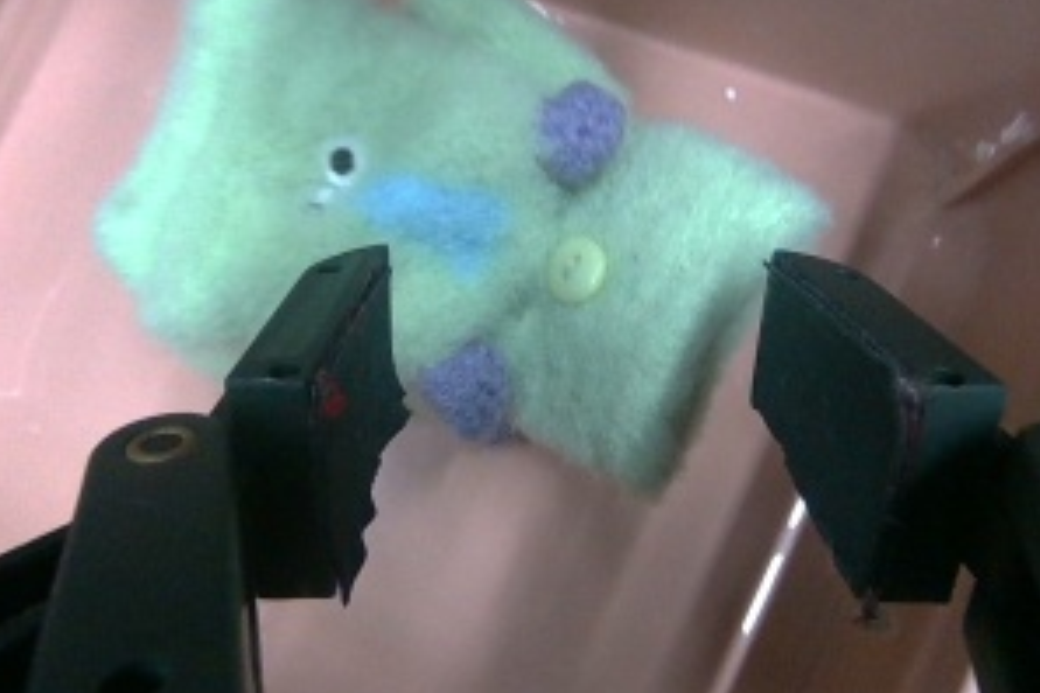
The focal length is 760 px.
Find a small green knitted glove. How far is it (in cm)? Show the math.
Location: (467, 299)
Edge pixels: (168, 94), (737, 339)
Span in pixels = √((737 - 168)² + (339 - 94)²) = 620 px
Real span ≈ 10.6 cm
Distance from the camera = focal length · real span / span in pixels = 760 · 10.6 / 620 = 13.0 cm
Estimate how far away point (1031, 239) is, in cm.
12.5
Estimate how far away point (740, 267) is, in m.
0.114
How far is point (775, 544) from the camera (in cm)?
14.3
